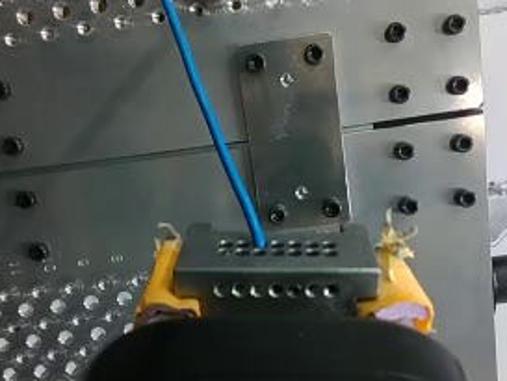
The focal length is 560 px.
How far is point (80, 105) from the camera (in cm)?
30.5
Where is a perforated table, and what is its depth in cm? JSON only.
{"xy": [23, 54], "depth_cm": 30.0}
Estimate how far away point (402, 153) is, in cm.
30.5
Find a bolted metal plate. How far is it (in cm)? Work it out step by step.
Location: (292, 127)
Edge pixels: (249, 137), (338, 127)
Apparent span = sqrt((338 - 249)**2 + (137 - 127)**2) = 90 px
True span ~ 4.8 cm
Depth = focal length * true span / apparent span = 560 * 4.8 / 90 = 29.9 cm
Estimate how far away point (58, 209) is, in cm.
32.0
